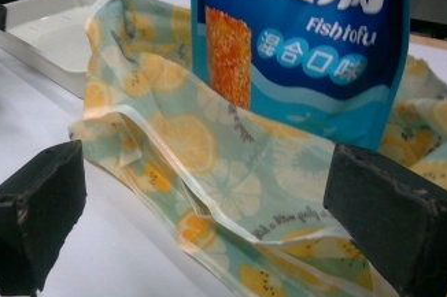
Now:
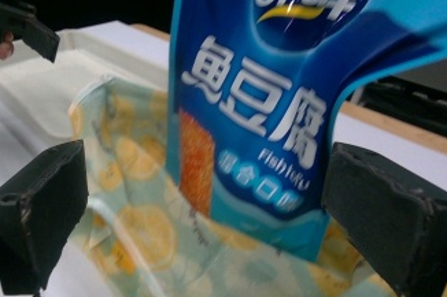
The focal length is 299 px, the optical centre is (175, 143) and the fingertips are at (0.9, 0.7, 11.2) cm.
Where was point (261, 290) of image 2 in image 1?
[318, 180]
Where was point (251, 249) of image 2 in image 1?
[304, 137]
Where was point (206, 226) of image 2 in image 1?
[249, 119]
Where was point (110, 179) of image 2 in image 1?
[137, 86]
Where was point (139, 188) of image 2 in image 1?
[168, 99]
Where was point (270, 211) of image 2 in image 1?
[324, 89]
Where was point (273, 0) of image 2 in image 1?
out of view
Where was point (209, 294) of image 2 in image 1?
[258, 194]
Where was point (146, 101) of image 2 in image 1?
[166, 18]
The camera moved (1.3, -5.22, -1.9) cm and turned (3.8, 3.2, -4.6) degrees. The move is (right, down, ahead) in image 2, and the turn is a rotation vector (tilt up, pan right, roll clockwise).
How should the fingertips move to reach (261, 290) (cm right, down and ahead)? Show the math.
Same point in image 1: (318, 180)
Lens distortion: small
Without the rotation = (318, 180) rotated by (-3.8, -3.2, 4.6) degrees = (295, 210)
Parallax in y = 210 - 290 = -80 px
Pixels from centre = 210 - 143 = 67 px
Depth = (focal length * move down - pixels from centre * move ahead) / parallax = (299 * (-5.22) - 67 * (-1.9)) / (-80) = (-1560.78 - (-127.3)) / (-80) = -1433.48 / (-80) = 17.9 cm
Right of the camera = (x - centre x) * depth / focal length = (261 - 175) * 17.9 / 299 = 5.1 cm
Down from the camera = (y - centre y) * depth / focal length = (290 - 143) * 17.9 / 299 = 8.8 cm
Offset = (right, down, depth) - fingertips = (5.1, 8.8, 17.9) - (0.9, 0.7, 11.2) = (4.2, 8.1, 6.7) cm
Between the fingers? no
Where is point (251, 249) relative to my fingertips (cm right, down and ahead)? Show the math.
Same point in image 1: (304, 137)
Lens distortion: small
Without the rotation = (304, 137) rotated by (-3.8, -3.2, 4.6) degrees = (284, 166)
Parallax in y = 166 - 249 = -83 px
Pixels from centre = 166 - 143 = 23 px
Depth = (focal length * move down - pixels from centre * move ahead) / parallax = (299 * (-5.22) - 23 * (-1.9)) / (-83) = (-1560.78 - (-43.7)) / (-83) = -1517.08 / (-83) = 18.3 cm
Right of the camera = (x - centre x) * depth / focal length = (251 - 175) * 18.3 / 299 = 4.7 cm
Down from the camera = (y - centre y) * depth / focal length = (249 - 143) * 18.3 / 299 = 6.5 cm
Offset = (right, down, depth) - fingertips = (4.7, 6.5, 18.3) - (0.9, 0.7, 11.2) = (3.8, 5.8, 7.1) cm
Between the fingers? no
